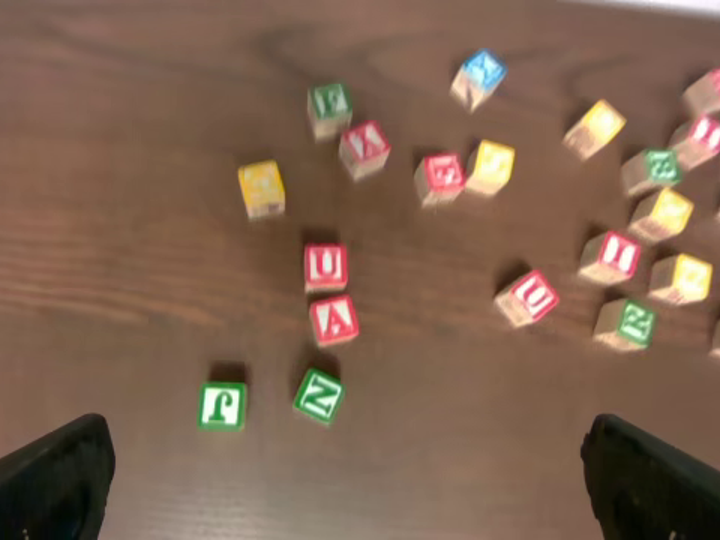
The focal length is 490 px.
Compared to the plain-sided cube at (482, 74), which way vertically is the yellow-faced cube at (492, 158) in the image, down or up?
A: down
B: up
A: down
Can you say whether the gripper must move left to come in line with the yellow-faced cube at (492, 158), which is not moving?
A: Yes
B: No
B: No
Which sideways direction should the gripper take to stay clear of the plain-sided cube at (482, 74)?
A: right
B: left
B: left
